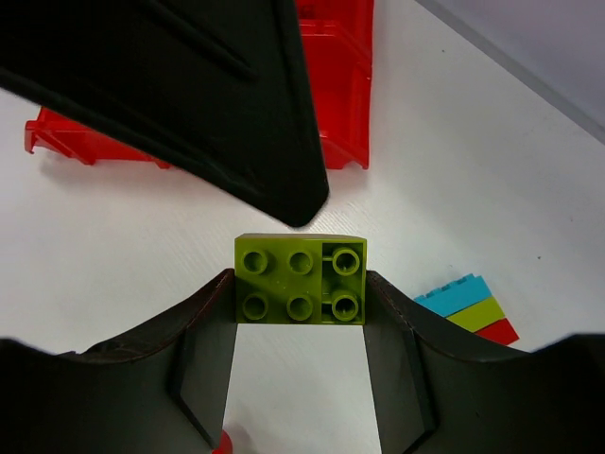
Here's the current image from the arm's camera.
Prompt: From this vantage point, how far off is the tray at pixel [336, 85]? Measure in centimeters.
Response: Depth: 40 cm.

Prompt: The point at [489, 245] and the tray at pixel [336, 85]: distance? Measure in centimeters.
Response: About 23 cm, straight-line.

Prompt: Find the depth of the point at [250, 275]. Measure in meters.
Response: Estimated at 0.13 m.

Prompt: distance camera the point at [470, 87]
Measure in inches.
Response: It's 16 in away.

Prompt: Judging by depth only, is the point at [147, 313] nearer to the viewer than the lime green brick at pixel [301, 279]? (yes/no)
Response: no

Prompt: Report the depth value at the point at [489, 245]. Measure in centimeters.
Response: 35 cm or so.

